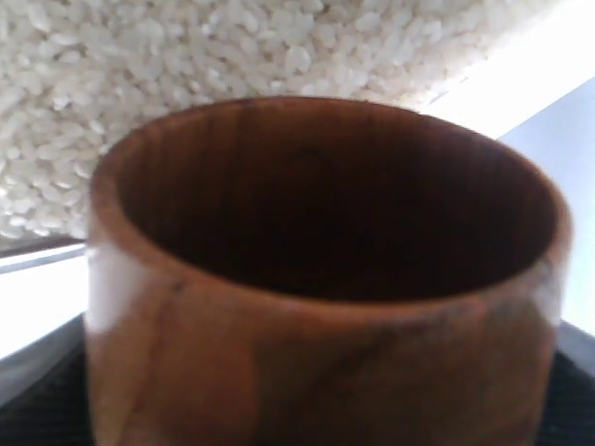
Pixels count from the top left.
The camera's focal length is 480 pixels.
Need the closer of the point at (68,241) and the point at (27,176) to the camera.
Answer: The point at (27,176).
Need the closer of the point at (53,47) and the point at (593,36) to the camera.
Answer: The point at (53,47).
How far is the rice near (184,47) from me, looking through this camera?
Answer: 83 mm.
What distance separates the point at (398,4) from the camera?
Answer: 92 mm.
